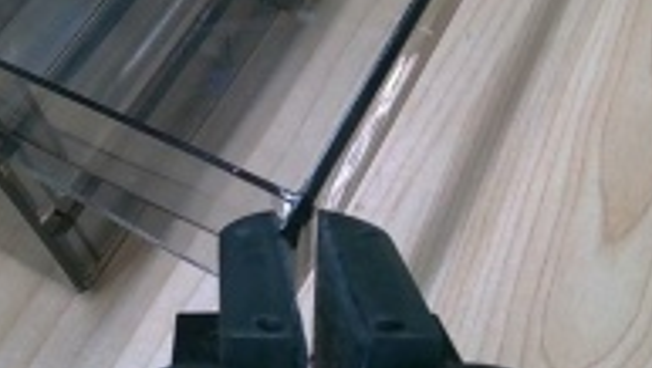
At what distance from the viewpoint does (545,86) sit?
235 millimetres

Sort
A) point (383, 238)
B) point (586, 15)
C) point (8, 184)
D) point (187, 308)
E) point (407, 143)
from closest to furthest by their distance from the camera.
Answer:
1. point (383, 238)
2. point (8, 184)
3. point (187, 308)
4. point (407, 143)
5. point (586, 15)

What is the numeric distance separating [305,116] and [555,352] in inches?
3.78

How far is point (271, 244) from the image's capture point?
0.098 m

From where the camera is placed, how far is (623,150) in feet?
0.740

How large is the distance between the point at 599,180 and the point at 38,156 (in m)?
0.157

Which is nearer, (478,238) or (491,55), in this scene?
(478,238)

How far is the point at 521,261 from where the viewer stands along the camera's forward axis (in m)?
0.207

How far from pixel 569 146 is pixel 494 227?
3.5cm

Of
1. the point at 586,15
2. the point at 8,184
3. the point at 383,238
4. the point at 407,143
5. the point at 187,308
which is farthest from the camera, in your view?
the point at 586,15

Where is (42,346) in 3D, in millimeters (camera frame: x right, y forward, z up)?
(-76, 187, -44)

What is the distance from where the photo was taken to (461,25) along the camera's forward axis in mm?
244

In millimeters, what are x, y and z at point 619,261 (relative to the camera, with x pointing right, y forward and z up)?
(78, 209, -21)

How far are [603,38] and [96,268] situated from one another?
6.69 inches

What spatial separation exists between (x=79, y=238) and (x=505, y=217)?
0.117 metres

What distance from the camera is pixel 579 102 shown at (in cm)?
23.2

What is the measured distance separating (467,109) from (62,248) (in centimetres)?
12.6

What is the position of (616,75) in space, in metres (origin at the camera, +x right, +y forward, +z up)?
(0.086, 0.238, 0.032)

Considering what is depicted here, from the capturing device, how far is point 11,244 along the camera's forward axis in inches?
7.25

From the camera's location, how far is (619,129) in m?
0.229

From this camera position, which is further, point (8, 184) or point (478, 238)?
point (478, 238)

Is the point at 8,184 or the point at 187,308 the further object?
the point at 187,308

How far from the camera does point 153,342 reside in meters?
0.189
